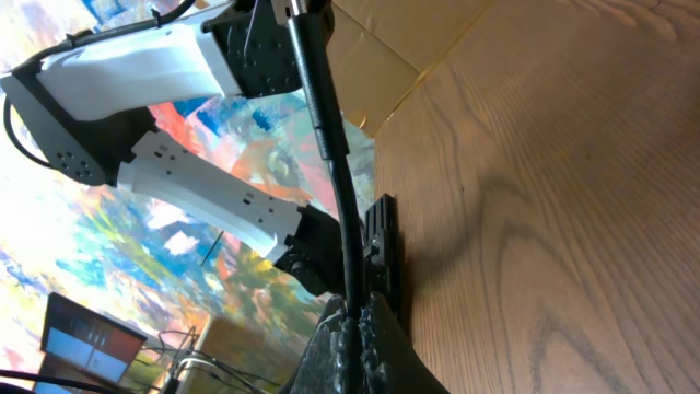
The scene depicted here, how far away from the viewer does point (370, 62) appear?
877 mm

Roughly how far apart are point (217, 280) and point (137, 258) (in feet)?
1.04

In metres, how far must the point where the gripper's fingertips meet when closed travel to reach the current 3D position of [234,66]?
0.23

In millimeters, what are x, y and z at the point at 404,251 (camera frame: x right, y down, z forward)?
(85, 83, 529)

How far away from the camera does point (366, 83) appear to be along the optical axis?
91.0 centimetres

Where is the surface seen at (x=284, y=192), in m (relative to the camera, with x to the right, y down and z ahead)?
(-0.197, -0.010, 1.129)

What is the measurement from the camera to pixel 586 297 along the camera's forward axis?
0.27m

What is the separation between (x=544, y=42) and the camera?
19.94 inches

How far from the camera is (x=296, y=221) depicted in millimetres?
422

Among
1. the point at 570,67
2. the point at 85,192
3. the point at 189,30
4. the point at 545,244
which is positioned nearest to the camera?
the point at 189,30

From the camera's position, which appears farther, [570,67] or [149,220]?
[149,220]

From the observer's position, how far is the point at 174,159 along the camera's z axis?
37.7 centimetres

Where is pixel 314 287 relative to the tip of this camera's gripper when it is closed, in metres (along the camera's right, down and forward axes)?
(-0.040, 0.077, 0.338)

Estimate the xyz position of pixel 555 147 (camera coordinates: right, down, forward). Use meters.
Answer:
(0.224, -0.052, 0.380)

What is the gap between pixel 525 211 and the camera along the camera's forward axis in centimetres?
36.6

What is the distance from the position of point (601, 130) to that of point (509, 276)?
6.55 inches

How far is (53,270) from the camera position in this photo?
1468 mm

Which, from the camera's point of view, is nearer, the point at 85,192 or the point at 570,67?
the point at 570,67

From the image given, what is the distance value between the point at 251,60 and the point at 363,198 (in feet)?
2.75

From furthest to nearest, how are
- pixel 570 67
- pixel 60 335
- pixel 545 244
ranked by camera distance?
1. pixel 60 335
2. pixel 570 67
3. pixel 545 244

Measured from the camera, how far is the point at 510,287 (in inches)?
13.09

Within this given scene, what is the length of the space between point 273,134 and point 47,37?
60.4 centimetres

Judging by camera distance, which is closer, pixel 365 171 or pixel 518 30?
pixel 518 30

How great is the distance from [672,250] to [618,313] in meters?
0.06

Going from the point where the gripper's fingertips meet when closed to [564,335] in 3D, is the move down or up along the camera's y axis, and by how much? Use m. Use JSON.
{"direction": "down", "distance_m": 0.071}

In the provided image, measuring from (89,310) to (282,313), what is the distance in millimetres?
703

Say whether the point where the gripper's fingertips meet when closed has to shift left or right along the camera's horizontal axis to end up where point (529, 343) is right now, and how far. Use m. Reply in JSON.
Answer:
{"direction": "right", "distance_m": 0.149}
